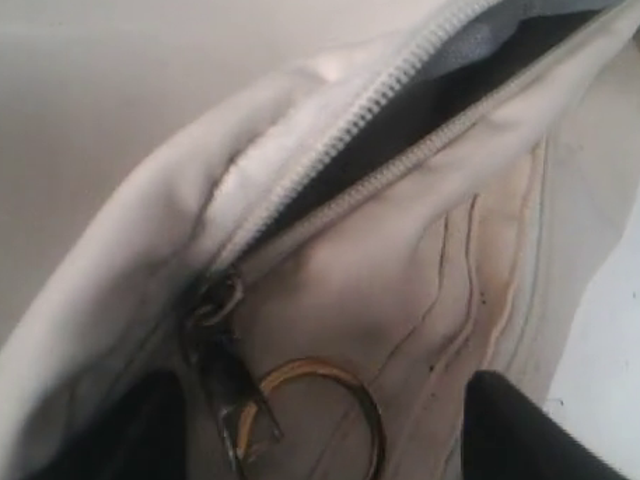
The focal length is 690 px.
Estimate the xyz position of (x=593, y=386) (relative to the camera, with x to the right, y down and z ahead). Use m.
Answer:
(0.138, 0.074, 0.353)

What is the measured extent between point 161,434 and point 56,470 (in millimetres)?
19

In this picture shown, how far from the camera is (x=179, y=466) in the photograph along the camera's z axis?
112 millimetres

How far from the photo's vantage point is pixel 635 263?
396mm

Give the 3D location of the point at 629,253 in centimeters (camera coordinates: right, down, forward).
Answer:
(17.6, 0.8, 39.6)

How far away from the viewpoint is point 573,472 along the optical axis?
0.086 meters

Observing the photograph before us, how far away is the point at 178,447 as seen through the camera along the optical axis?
0.363 ft

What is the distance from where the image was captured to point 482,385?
111 mm

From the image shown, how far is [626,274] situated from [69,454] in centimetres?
36.4

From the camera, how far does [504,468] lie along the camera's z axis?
0.097 meters

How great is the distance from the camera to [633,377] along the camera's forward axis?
14.42 inches

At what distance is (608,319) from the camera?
0.373m

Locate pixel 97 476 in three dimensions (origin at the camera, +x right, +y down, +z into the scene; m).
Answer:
(-0.027, 0.028, 0.083)

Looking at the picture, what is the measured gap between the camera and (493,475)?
102 mm
